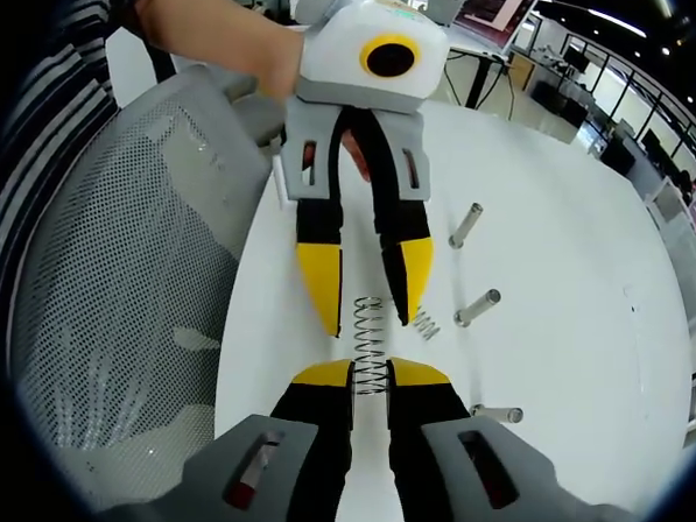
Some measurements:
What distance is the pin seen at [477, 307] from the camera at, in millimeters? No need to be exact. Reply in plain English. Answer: Approximately 168 mm.
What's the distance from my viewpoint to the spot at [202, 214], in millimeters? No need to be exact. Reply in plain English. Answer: About 208 mm.
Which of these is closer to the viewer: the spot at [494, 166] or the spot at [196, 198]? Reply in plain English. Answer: Should be the spot at [196, 198].
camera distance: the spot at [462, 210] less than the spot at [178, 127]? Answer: no
